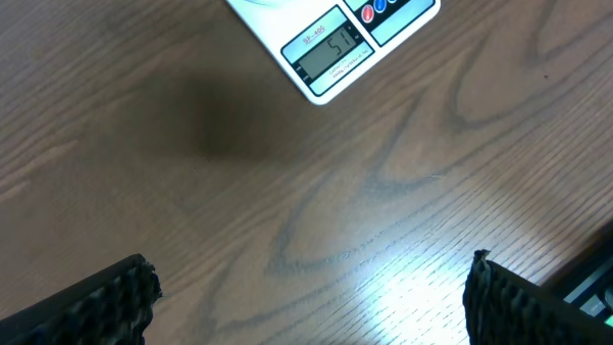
(1) What is the projected distance from the fingertips to the scale at column 328, row 22 along the approach direction, in inches?
Solution: 9.9 inches more.
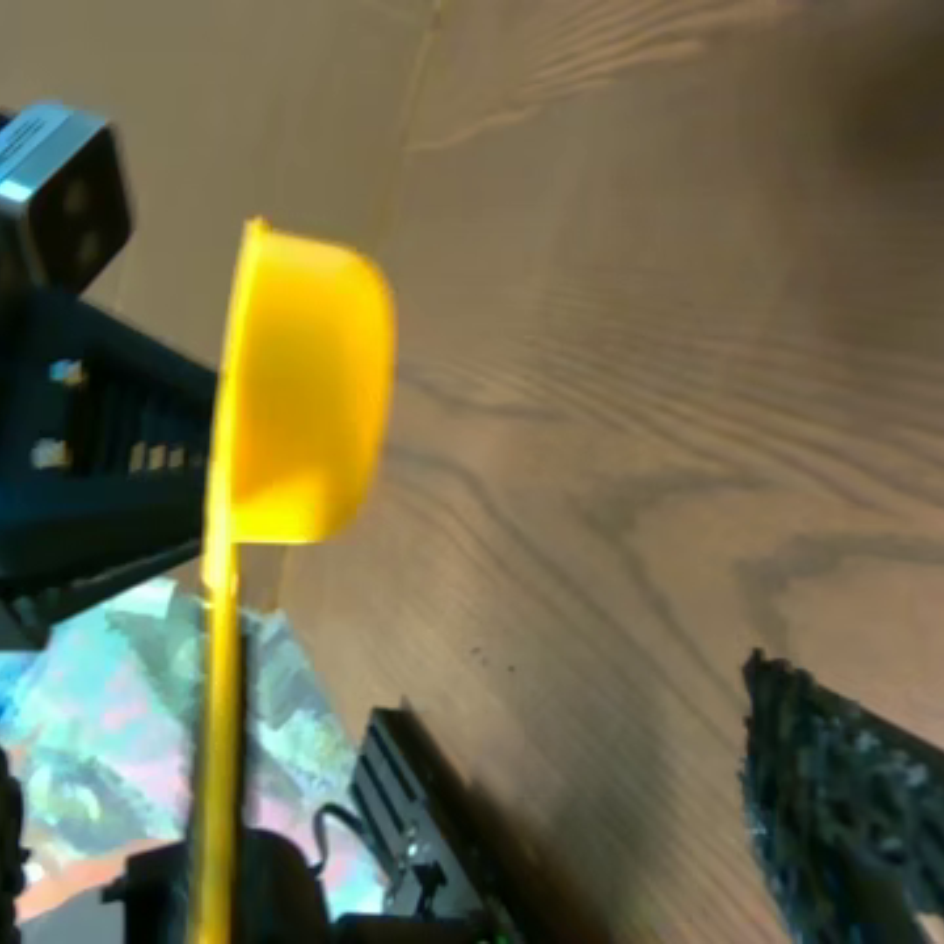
(2) What is the projected distance from the fingertips to the yellow scoop at column 313, row 326 along the approach direction, in inches?
Solution: 3.2 inches more.
